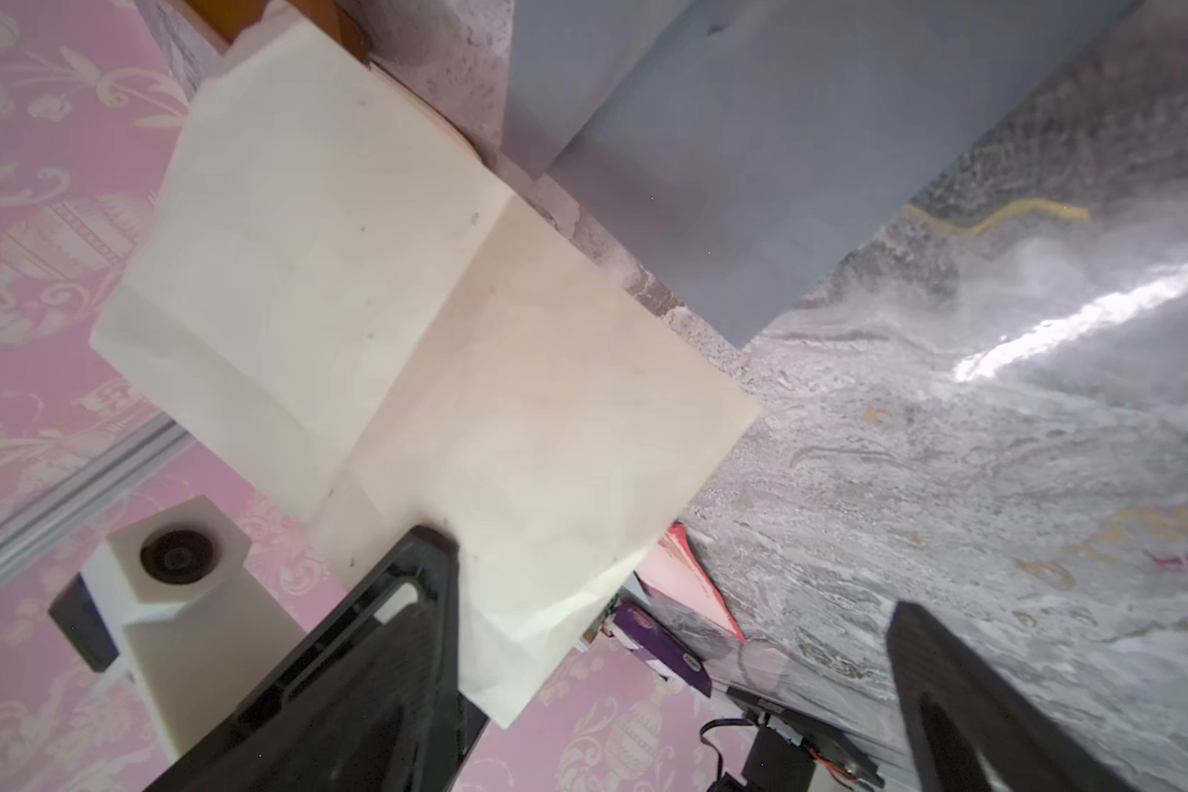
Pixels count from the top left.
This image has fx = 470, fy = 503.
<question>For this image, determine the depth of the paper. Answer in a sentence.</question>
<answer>Looking through the camera, the paper is about 148 millimeters away.</answer>
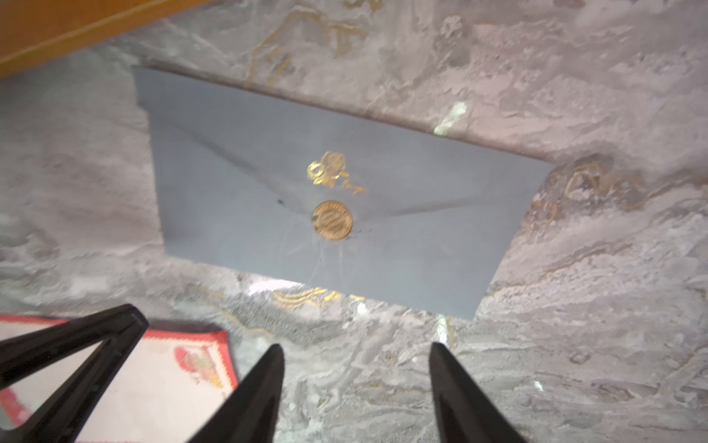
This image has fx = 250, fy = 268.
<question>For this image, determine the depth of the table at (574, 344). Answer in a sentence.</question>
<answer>Looking through the camera, the table is about 185 millimeters away.</answer>
